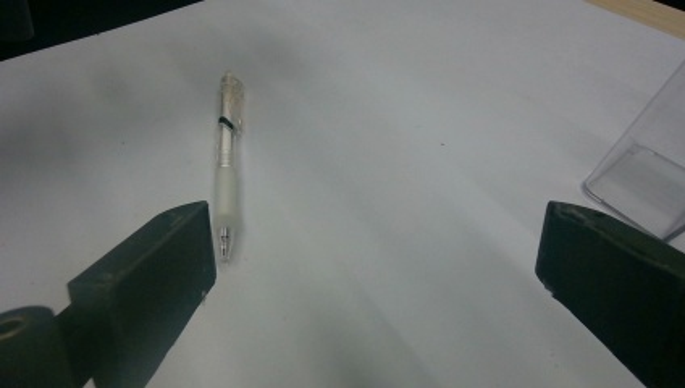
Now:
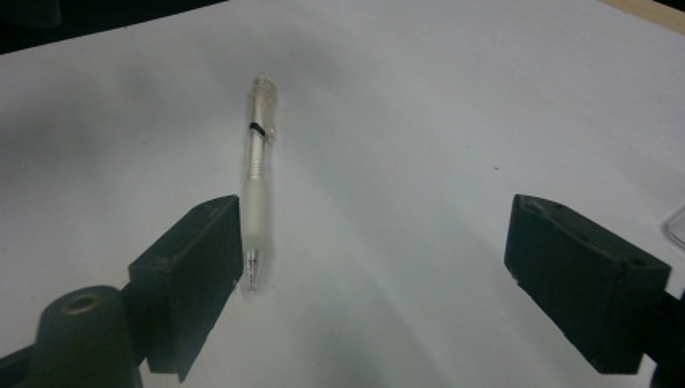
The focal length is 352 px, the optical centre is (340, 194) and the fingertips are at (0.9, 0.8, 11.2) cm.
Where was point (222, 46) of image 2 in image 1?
[190, 47]
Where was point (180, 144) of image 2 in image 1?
[155, 141]
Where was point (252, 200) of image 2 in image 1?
[223, 185]
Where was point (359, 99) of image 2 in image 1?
[321, 90]
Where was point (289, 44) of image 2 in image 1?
[255, 42]
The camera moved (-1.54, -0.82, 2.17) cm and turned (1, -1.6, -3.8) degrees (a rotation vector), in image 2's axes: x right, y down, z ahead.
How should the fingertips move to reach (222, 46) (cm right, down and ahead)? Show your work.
Same point in image 1: (190, 47)
Lens distortion: small
Without the rotation = (190, 47) rotated by (-1, 1.6, 3.8) degrees = (212, 47)
Parallax in x = 212 − 222 = -10 px
Pixels from centre = 212 − 340 = -128 px
Depth = (focal length × move right − pixels from centre × move ahead) ÷ parallax = (352 × (-1.54) − (-128) × 2.17) ÷ (-10) = (-542.08 − (-277.76)) ÷ (-10) = -264.32 ÷ (-10) = 26.4 cm
Right of the camera ≈ -9.0 cm
Down from the camera ≈ -11.2 cm
Offset = (right, down, depth) − fingertips = (-9.0, -11.2, 26.4) − (0.9, 0.8, 11.2) = (-9.9, -12.0, 15.2) cm
Between the fingers? no
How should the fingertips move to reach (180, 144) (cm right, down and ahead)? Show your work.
Same point in image 1: (155, 141)
Lens distortion: small
Without the rotation = (155, 141) rotated by (-1, 1.6, 3.8) degrees = (171, 136)
Parallax in x = 171 − 180 = -9 px, too small to triangulate
Estimated depth ≈ 20.1 cm
Right of the camera = (x − centre x) × depth ÷ focal length = (180 − 340) × 20.1 ÷ 352 = -9.1 cm
Down from the camera = (y − centre y) × depth ÷ focal length = (144 − 194) × 20.1 ÷ 352 = -2.9 cm
Offset = (right, down, depth) − fingertips = (-9.1, -2.9, 20.1) − (0.9, 0.8, 11.2) = (-10.0, -3.7, 8.9) cm
Between the fingers? no
